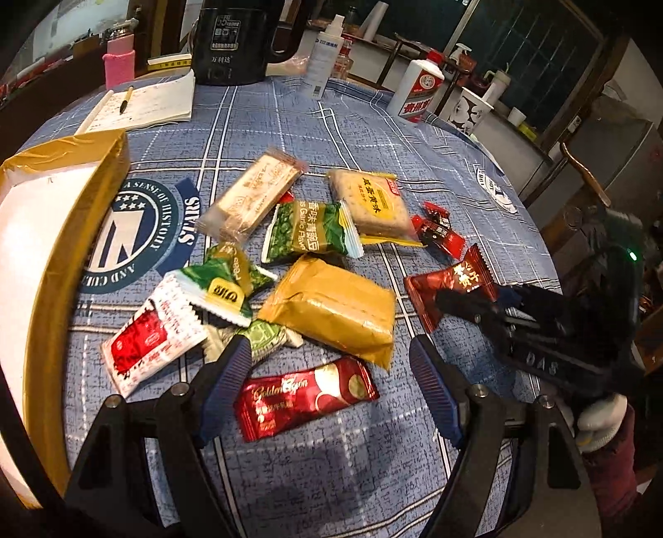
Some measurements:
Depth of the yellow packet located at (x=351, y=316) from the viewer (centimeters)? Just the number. 13.1
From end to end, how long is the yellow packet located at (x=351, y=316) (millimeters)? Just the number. 69
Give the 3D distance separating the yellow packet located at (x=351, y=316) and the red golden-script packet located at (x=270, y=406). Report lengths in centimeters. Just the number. 6.4
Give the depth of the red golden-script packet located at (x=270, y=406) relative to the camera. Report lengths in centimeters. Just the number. 11.6
